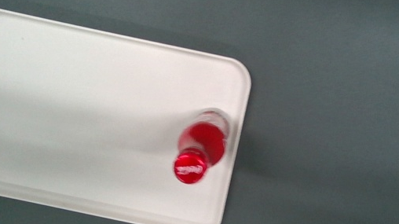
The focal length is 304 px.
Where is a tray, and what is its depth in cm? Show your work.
Position in the image: (79, 98)
Edge pixels: (80, 212), (117, 35)
Apparent span = sqrt((117 - 80)**2 + (212 - 35)**2) = 181 px
Real span ~ 27.1 cm
Depth = focal length * real span / apparent span = 304 * 27.1 / 181 = 45.5 cm
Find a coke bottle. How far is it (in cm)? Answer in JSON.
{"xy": [199, 148], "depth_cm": 26.8}
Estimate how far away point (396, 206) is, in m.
0.46
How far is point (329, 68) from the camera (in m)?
0.41
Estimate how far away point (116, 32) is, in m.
0.41
